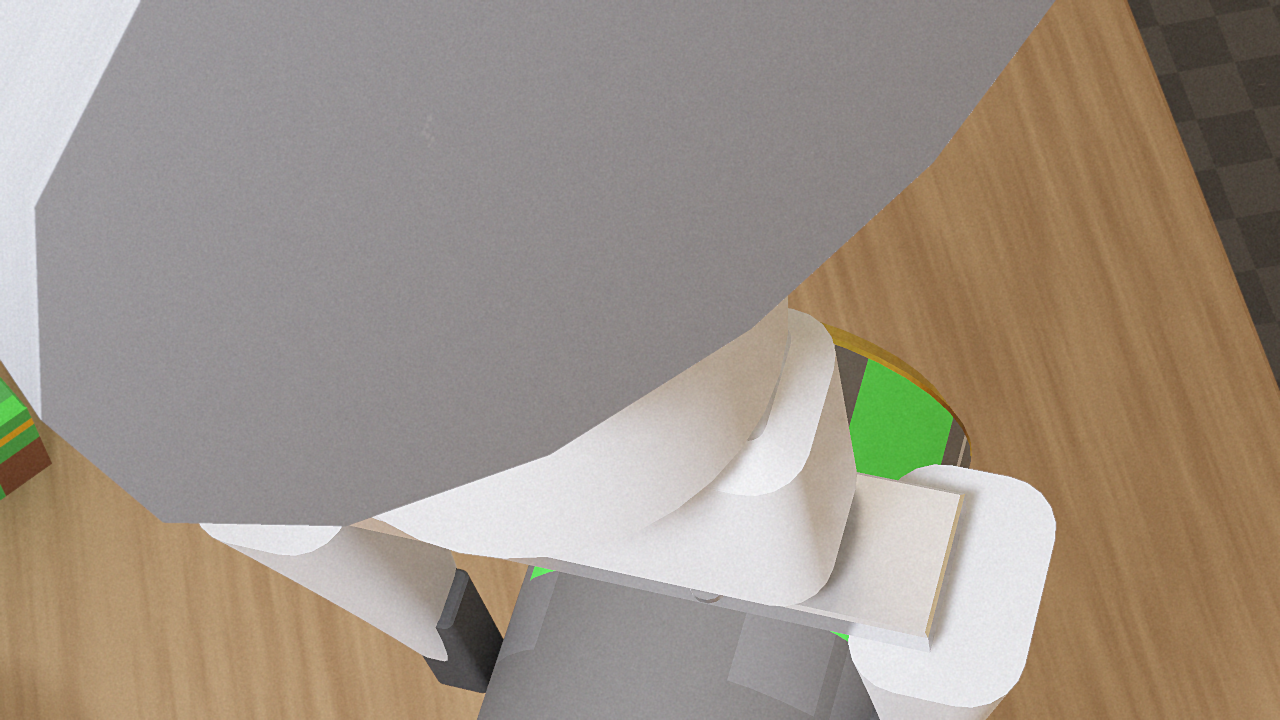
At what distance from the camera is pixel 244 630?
737mm

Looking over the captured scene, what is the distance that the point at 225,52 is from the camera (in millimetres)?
138

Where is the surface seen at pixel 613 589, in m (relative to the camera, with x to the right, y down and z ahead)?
(-0.004, 0.035, 0.378)

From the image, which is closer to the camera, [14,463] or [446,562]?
[446,562]

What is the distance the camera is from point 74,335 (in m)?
0.15

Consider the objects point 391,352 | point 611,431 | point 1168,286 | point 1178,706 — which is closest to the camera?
point 391,352

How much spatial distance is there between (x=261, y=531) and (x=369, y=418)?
159 millimetres

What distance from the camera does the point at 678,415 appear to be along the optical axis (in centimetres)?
25.5

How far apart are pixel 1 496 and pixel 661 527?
1.654 feet

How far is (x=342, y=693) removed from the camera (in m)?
0.73

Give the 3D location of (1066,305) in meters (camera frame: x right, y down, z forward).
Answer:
(0.137, -0.018, 0.793)

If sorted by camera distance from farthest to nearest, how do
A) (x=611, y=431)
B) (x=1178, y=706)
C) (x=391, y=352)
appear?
(x=1178, y=706), (x=611, y=431), (x=391, y=352)

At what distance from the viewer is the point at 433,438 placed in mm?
189

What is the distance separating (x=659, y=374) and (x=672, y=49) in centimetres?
4.4

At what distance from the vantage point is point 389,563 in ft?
1.16

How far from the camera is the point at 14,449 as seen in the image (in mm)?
744

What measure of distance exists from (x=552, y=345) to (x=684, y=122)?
0.02 meters

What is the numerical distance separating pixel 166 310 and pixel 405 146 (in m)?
0.02

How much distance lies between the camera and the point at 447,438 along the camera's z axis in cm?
19.0

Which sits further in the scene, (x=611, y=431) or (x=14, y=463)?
(x=14, y=463)

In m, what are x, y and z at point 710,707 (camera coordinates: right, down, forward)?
(0.010, 0.052, 0.366)

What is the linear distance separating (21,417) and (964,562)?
0.47 m

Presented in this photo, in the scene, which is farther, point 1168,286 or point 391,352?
point 1168,286
